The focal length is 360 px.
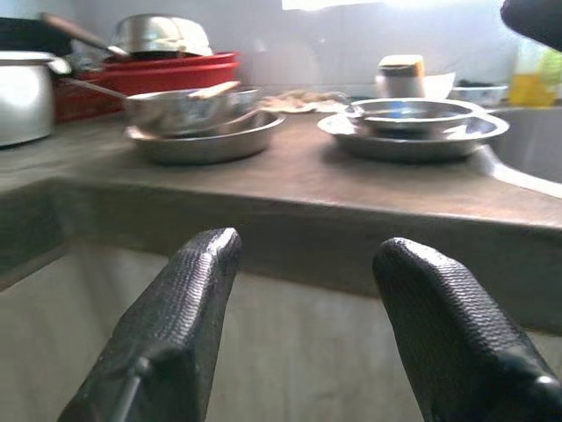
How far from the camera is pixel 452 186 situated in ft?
0.949

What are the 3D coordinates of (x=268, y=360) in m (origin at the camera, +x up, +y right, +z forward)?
(-0.169, -0.020, 0.396)

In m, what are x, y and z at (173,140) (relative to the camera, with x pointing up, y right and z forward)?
(0.067, -0.111, 0.350)

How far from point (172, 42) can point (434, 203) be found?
0.580 m

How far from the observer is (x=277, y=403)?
424 millimetres

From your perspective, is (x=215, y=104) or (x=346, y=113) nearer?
(x=215, y=104)

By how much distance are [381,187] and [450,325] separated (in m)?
0.238

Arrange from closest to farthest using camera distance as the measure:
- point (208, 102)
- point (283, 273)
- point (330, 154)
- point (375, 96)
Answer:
point (283, 273) → point (208, 102) → point (330, 154) → point (375, 96)

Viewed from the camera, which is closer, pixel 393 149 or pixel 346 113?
pixel 393 149

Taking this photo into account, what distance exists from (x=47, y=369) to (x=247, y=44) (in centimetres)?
72.4

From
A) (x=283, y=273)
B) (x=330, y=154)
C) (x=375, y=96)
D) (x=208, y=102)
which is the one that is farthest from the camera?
(x=375, y=96)

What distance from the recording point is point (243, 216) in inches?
11.79

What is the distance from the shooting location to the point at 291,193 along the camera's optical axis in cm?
29.1

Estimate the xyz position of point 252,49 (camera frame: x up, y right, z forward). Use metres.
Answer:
(0.366, -0.077, 0.822)

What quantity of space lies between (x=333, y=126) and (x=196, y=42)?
1.381ft

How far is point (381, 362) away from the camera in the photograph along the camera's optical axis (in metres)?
0.340

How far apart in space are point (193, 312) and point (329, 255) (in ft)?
0.746

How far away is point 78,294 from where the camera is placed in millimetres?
423

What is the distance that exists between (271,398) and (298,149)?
0.983 ft

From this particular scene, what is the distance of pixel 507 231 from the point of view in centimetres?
22.9

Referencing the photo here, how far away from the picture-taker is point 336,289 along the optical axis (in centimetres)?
30.1

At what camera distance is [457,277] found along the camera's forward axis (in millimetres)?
72

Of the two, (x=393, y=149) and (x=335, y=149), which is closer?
(x=393, y=149)
